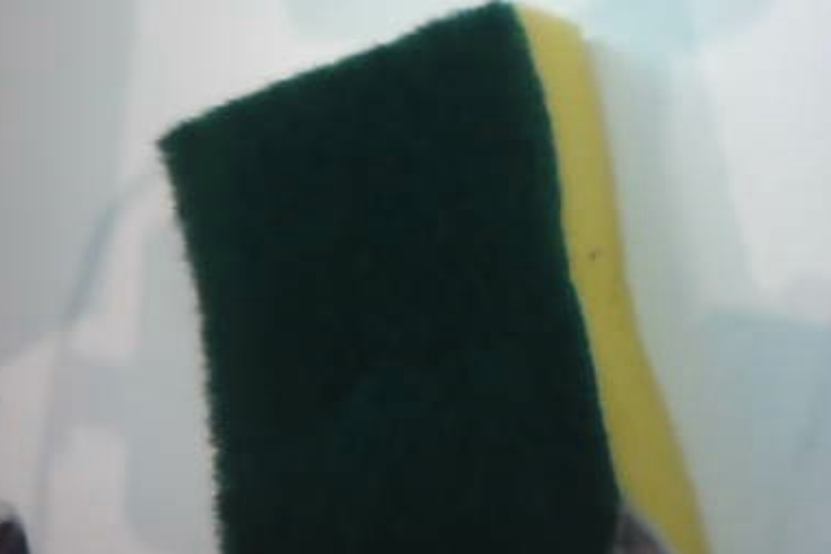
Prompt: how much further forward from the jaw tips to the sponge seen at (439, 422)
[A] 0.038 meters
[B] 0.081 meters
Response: A

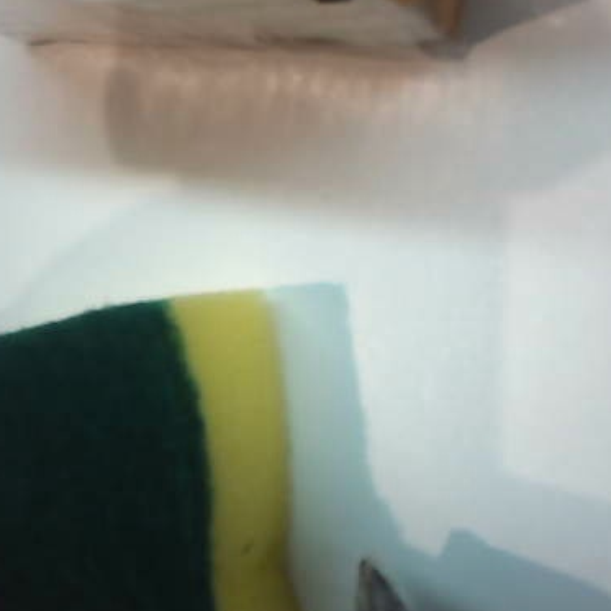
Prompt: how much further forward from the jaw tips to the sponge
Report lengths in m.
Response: 0.023 meters

